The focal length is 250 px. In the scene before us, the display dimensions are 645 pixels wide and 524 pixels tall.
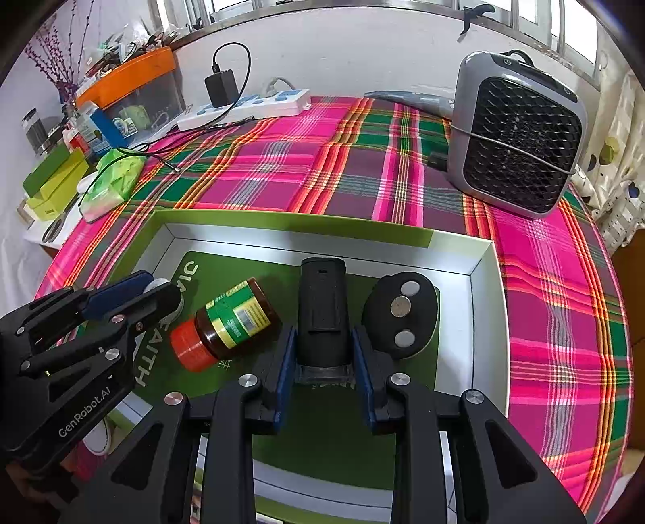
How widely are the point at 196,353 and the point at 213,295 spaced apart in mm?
53

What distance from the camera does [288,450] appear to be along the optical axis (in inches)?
3.89

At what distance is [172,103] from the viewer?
456mm

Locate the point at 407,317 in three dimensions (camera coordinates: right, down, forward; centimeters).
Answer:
(4.1, 2.2, 11.0)

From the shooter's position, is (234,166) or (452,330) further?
(234,166)

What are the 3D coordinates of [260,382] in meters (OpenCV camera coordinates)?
(-0.020, 0.038, 0.076)

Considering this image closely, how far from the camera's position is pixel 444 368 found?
114 millimetres

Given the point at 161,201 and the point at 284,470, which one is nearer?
the point at 284,470

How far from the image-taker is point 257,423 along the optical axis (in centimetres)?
6.5

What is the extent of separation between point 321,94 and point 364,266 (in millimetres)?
500

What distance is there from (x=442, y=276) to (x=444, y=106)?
0.297 meters

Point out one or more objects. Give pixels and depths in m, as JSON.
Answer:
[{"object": "jar", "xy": [229, 322], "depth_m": 0.110}, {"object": "black cylinder", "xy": [323, 315], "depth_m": 0.117}]

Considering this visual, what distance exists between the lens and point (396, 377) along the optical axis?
78 millimetres

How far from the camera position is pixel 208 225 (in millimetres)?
166

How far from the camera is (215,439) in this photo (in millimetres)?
51

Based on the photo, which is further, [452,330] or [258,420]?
[452,330]

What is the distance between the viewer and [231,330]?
0.110 meters

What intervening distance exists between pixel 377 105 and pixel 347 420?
1.363ft
